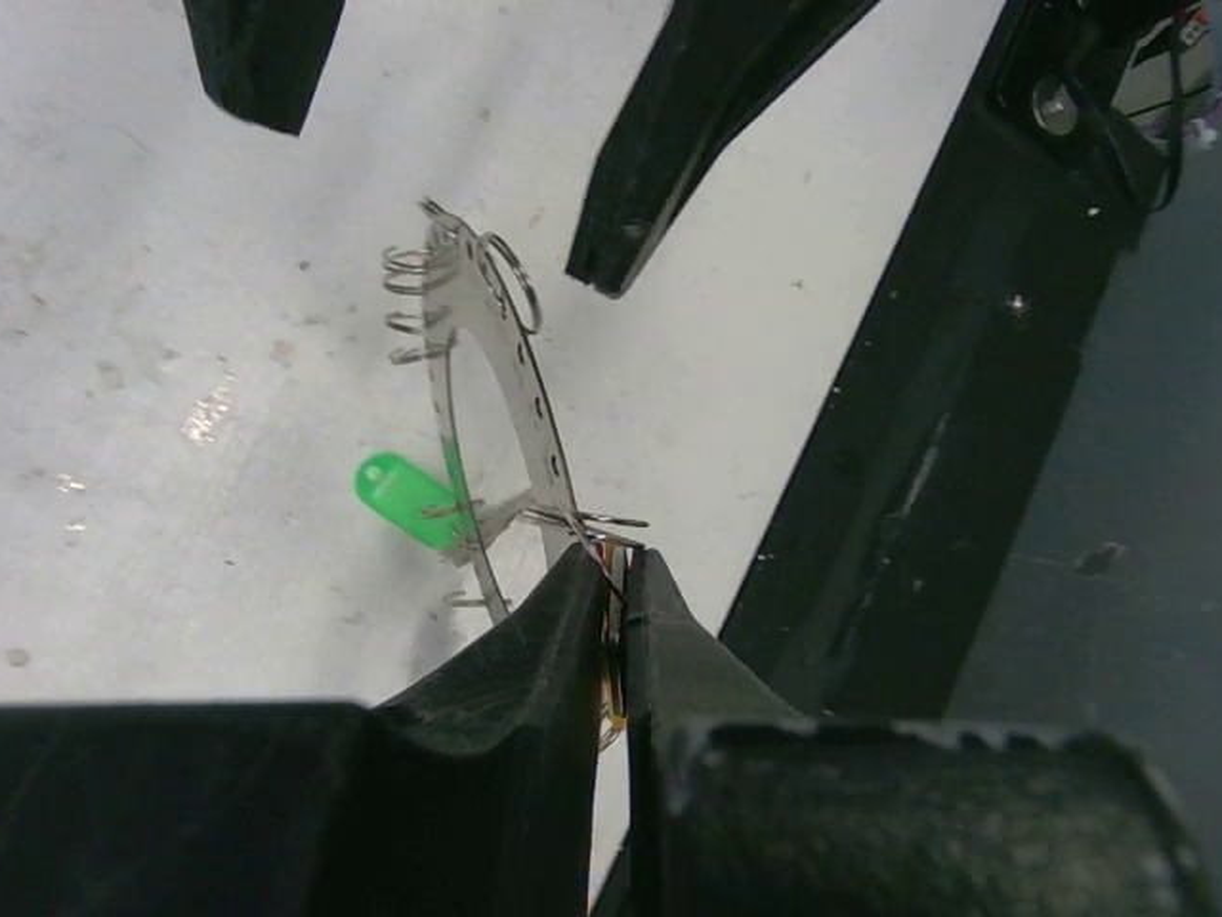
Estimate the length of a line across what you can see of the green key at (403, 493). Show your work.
Real size ≈ 4.6 cm
Edge pixels: (360, 465), (461, 532)
Apparent size = sqrt((461 - 360)^2 + (532 - 465)^2) = 121 px
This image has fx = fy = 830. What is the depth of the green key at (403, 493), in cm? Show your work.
Distance = focal length * real size / apparent size = 830 * 4.6 / 121 = 31.6 cm
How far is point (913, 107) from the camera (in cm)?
40.7
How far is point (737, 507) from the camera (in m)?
0.38
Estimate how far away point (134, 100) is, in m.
0.29
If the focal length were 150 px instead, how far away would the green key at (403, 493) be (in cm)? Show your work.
Distance = focal length * real size / apparent size = 150 * 4.6 / 121 = 5.7 cm
